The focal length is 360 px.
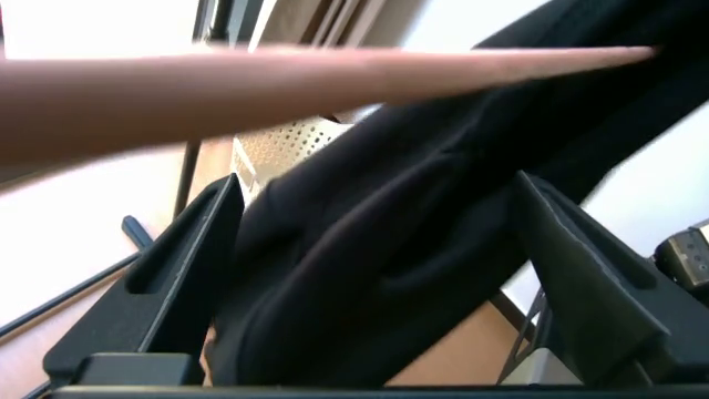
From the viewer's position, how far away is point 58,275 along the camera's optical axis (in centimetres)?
93.1

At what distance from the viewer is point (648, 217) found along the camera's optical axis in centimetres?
108.0

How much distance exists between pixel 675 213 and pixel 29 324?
175.5 centimetres

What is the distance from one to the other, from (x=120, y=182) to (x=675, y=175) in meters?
1.66

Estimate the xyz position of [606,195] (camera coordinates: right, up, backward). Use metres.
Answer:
(0.804, 0.010, -1.110)

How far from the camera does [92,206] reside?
105.9 cm

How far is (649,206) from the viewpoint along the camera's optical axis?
3.490 ft

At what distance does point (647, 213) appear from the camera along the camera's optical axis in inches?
42.34

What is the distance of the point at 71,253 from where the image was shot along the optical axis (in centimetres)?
97.1

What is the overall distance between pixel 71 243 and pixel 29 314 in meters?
0.20

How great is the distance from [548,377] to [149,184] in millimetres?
1212

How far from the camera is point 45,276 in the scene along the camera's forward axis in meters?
0.92

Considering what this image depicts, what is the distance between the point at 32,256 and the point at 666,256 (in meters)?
1.31

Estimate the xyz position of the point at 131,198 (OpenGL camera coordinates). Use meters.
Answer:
(-0.693, -0.001, -1.125)

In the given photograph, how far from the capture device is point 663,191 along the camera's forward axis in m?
1.03

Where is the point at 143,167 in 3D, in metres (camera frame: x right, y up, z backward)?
(-0.698, 0.104, -1.202)

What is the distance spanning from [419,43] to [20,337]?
4.618ft

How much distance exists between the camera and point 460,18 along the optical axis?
1.16 m
